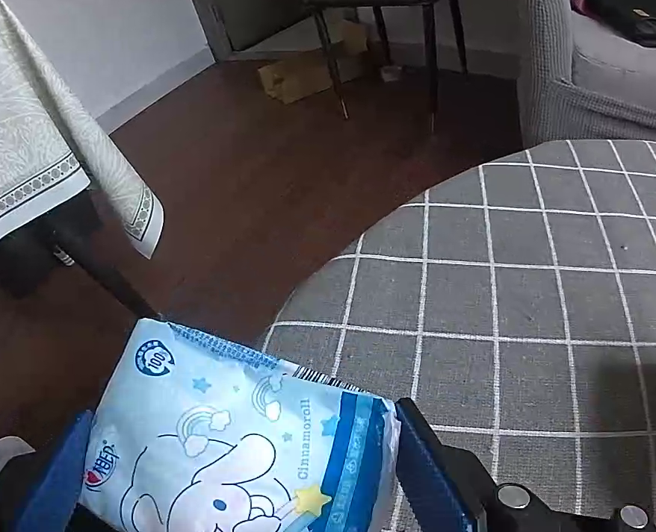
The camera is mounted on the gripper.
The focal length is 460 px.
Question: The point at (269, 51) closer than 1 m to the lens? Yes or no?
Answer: No.

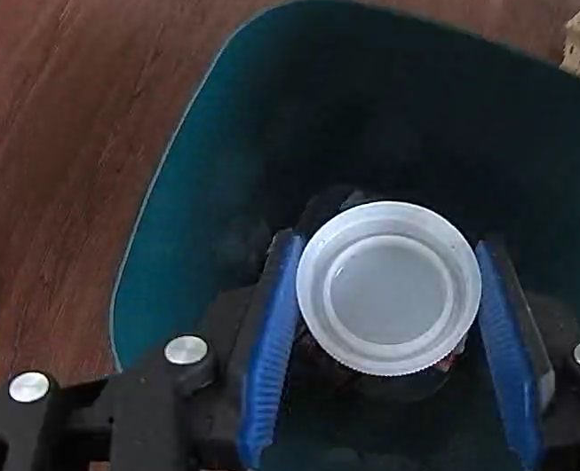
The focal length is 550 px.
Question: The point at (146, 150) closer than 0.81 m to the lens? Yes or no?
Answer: Yes.

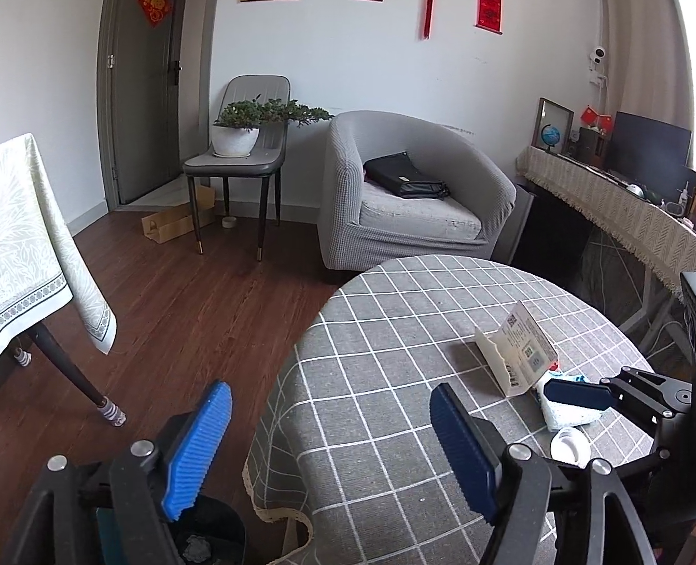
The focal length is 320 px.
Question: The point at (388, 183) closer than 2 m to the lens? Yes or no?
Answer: Yes.

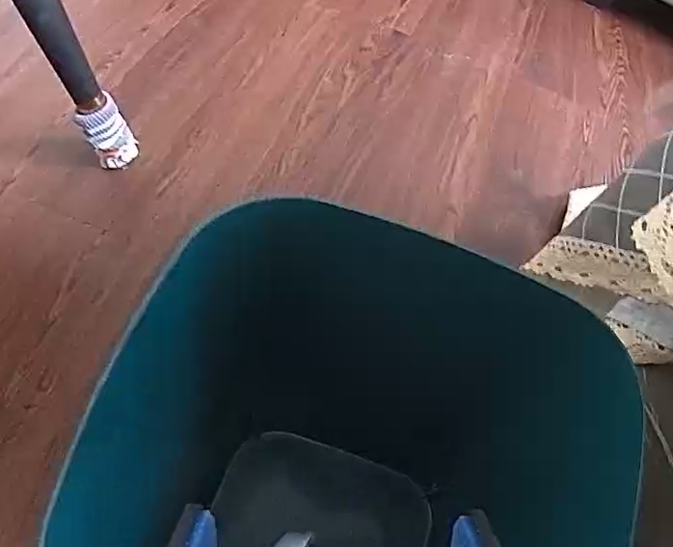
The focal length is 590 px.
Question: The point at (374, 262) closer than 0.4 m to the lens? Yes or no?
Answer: Yes.

